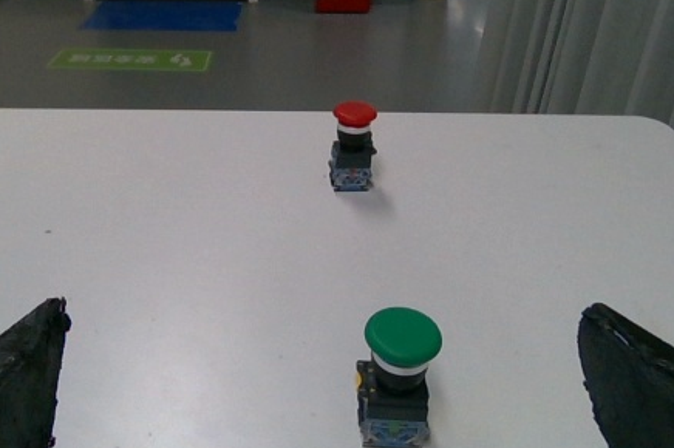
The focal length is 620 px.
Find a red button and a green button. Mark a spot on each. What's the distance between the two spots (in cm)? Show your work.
Red button: at (353, 113), depth ≈ 53.1 cm
Green button: at (404, 337), depth ≈ 29.3 cm
Gap in the image plane ≈ 13.4 cm
Depth gap = 53.1 - 29.3 = 23.8 cm
Straight-line distance = sqrt(gap in the image plane^2 + depth gap^2) = sqrt(13.4^2 + 23.8^2) = 27.3 cm
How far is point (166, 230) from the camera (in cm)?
50.7
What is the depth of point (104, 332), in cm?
40.7
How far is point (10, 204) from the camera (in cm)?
54.3
